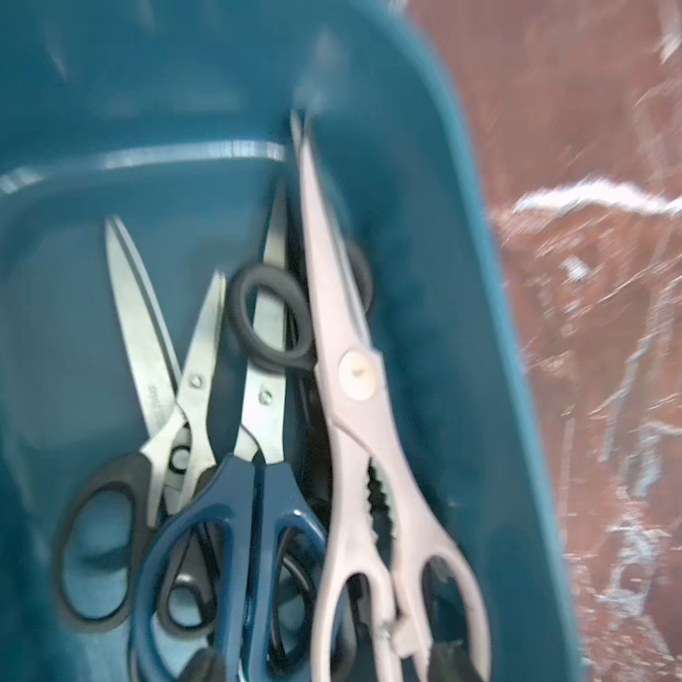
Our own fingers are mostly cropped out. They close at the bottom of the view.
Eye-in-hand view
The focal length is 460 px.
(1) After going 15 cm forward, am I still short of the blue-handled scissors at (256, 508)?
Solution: No
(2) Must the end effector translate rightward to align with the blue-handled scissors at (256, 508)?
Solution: No
